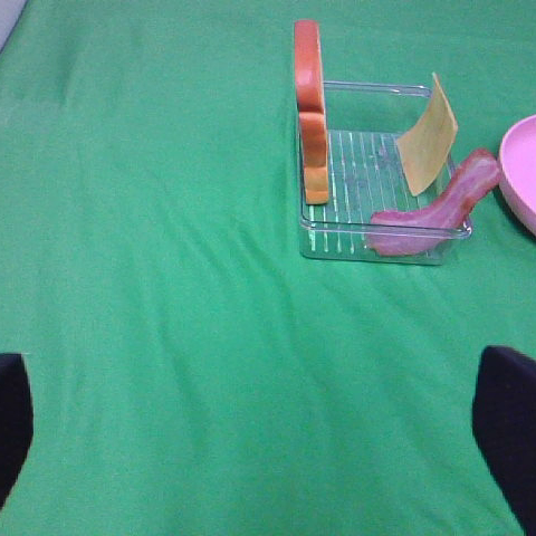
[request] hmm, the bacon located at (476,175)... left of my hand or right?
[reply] right
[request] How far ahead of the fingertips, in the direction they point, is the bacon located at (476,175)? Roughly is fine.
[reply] 317 mm
